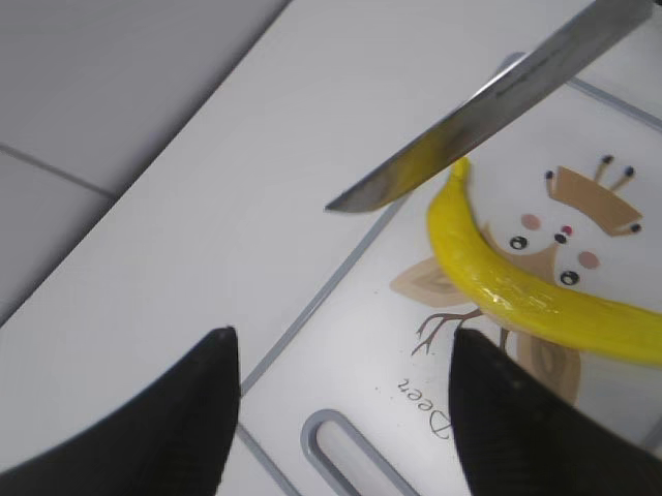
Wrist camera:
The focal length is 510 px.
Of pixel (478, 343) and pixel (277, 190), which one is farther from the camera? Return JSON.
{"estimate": "pixel (277, 190)"}

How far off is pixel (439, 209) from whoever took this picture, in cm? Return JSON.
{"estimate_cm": 34.1}

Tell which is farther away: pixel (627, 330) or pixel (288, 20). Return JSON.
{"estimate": "pixel (288, 20)"}

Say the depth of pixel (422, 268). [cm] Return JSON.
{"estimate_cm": 36.5}

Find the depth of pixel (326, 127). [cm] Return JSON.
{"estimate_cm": 41.9}

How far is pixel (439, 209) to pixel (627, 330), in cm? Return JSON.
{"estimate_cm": 12.9}

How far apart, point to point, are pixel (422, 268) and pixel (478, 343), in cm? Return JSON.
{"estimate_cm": 25.0}

